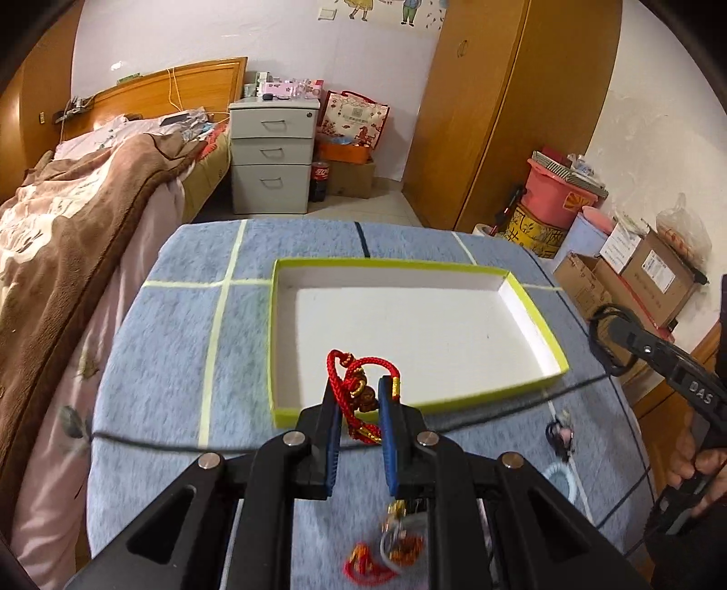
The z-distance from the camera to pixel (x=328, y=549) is 12.8 centimetres.
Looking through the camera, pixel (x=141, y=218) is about 45.3 centimetres away.
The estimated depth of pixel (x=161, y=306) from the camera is 22.5 centimetres.
